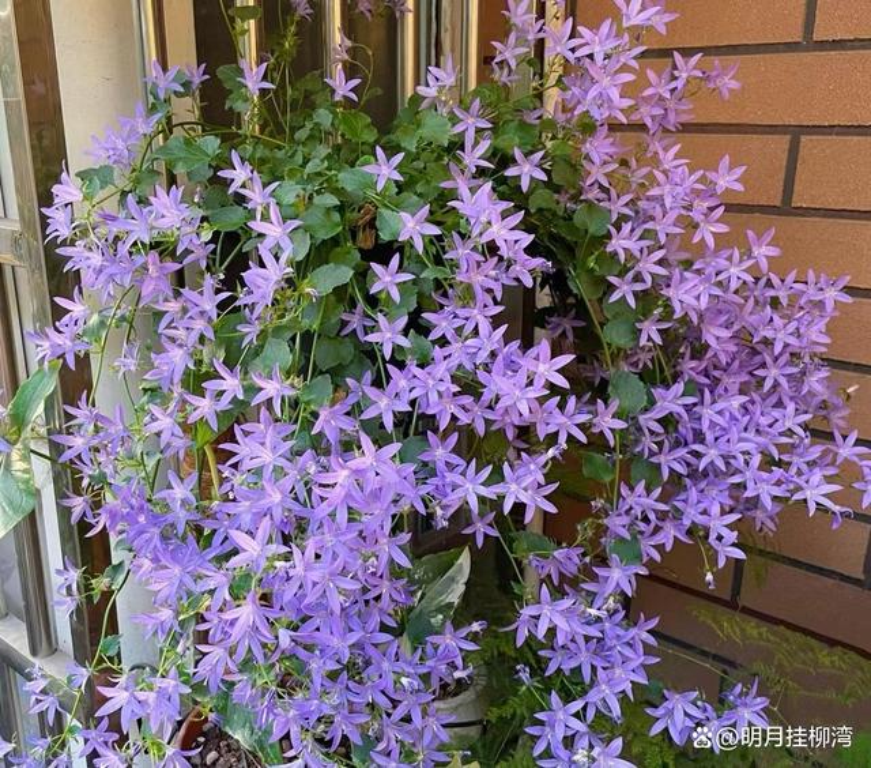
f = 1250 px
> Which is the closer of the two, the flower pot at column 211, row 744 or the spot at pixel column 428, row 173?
the spot at pixel column 428, row 173
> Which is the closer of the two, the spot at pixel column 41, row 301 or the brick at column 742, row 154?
the spot at pixel column 41, row 301
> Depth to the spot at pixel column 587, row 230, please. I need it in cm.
84.4 centimeters
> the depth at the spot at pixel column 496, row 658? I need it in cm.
98.2 centimeters
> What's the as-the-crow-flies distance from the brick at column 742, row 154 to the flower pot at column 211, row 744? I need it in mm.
663 millimeters
